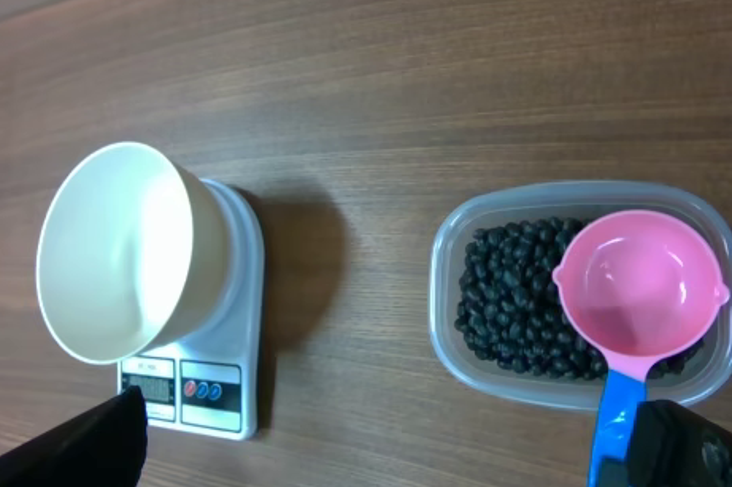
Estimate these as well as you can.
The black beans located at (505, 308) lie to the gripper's right.
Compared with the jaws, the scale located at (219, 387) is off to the left.
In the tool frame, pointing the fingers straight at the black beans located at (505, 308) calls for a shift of 6.3 cm right and 9.4 cm down.
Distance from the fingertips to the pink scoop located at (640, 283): 21.3 cm.
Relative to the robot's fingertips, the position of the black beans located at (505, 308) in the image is higher.
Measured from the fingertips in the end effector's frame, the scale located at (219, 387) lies 14.8 cm left, 22.0 cm down and 26.1 cm forward.
